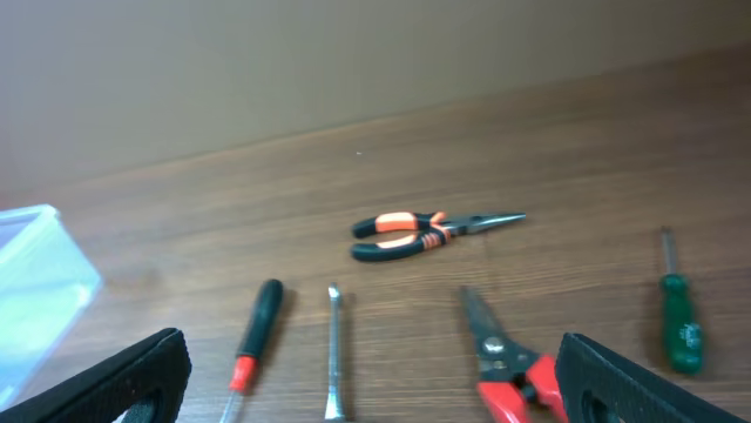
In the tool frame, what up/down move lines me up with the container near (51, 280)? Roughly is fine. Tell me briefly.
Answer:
Shift 14 centimeters down.
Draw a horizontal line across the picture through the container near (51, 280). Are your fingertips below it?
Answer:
Yes.
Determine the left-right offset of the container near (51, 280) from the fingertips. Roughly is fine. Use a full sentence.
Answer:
Seen from the wrist camera, the container is offset from the fingertips by 31 centimeters left.
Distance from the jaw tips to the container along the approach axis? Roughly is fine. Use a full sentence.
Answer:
Depth-wise, along the approach, the container lies in front of the fingers by 22 centimeters.
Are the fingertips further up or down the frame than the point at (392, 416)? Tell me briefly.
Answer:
In the frame, the fingertips appear further up.
